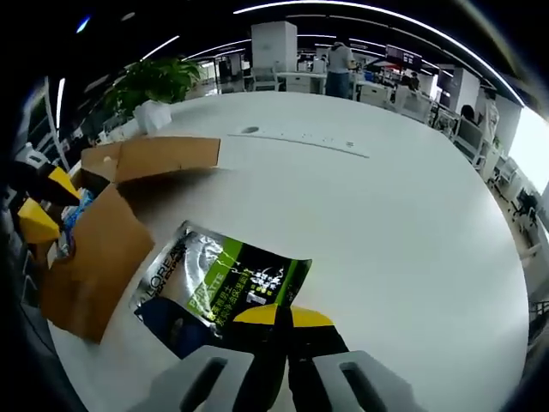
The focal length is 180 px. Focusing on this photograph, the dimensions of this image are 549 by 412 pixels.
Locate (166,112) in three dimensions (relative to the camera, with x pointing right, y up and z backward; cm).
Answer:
(-43.7, 41.3, -48.5)

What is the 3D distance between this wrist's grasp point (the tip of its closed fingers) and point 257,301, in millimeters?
31

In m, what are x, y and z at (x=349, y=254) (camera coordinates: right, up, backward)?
(0.062, -0.030, -0.158)

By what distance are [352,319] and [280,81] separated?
329.2 cm

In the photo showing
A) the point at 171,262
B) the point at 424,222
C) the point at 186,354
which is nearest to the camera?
the point at 186,354

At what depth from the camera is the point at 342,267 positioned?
0.150 meters

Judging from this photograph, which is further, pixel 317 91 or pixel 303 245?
pixel 317 91

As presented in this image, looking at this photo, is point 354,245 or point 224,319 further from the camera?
point 354,245

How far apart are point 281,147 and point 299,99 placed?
45.3 cm

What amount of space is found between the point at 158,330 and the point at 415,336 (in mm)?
220

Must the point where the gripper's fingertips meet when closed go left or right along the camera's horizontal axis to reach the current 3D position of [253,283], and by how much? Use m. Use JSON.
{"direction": "left", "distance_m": 0.035}

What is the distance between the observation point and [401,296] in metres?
0.126

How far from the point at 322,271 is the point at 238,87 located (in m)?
5.480

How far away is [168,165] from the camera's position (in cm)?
15.8

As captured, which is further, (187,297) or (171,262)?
(171,262)

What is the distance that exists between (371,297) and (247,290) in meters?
0.102

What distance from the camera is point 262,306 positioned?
3.76 inches

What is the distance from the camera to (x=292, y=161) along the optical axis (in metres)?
0.263

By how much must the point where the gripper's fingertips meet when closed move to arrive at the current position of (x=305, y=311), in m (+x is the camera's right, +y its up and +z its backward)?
(0.001, 0.005, 0.035)

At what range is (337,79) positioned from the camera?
5.958 ft

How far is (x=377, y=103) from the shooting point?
207.7cm

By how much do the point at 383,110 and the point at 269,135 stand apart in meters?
0.609

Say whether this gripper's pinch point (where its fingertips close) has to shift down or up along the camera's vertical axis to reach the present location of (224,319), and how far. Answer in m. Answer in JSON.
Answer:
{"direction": "down", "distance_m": 0.021}

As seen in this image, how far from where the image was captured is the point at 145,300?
122mm

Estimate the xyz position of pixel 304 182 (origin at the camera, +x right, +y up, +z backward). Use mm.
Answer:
(27, 50, -228)

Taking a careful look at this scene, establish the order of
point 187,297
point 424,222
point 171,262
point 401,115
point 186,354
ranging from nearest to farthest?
1. point 186,354
2. point 187,297
3. point 171,262
4. point 424,222
5. point 401,115

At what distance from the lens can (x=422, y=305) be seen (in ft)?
0.383
